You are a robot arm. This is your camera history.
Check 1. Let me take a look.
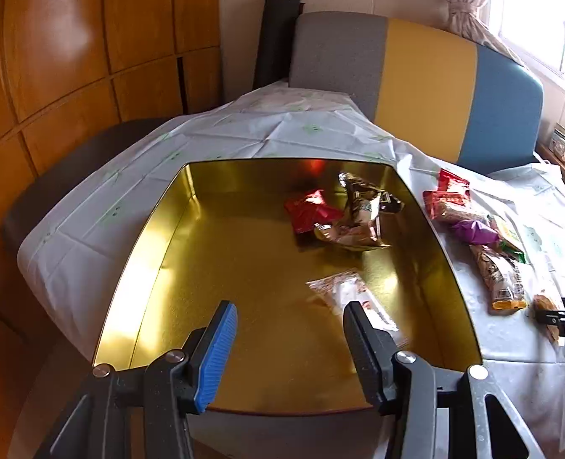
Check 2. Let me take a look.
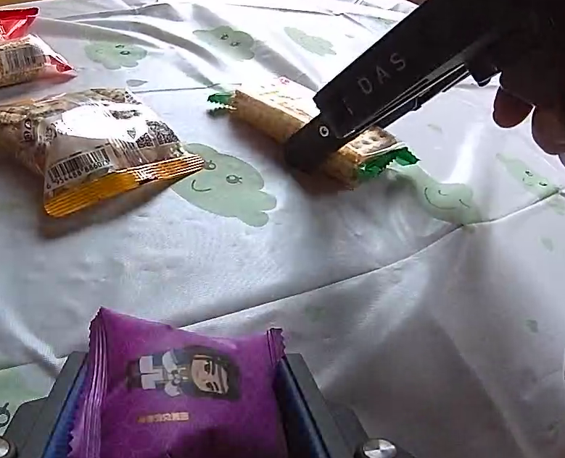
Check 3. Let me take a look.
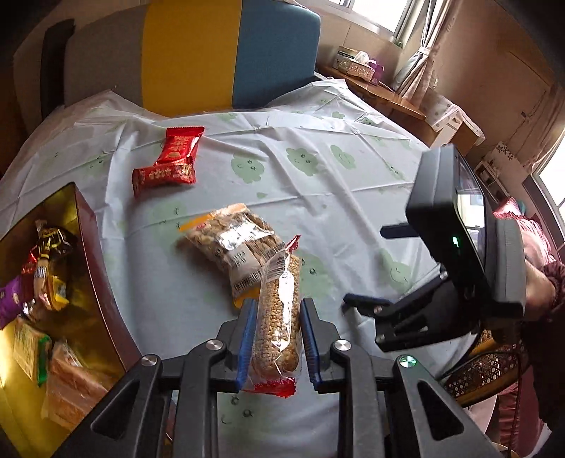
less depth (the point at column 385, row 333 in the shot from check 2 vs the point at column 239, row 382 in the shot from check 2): point at column 239, row 382 in the shot from check 2
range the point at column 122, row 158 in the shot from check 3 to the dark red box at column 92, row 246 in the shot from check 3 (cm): 17
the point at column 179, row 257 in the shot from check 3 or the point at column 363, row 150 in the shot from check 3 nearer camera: point at column 179, row 257 in the shot from check 3
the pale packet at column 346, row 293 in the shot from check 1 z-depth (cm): 21
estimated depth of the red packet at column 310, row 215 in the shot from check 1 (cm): 28
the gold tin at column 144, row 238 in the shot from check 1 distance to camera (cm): 22
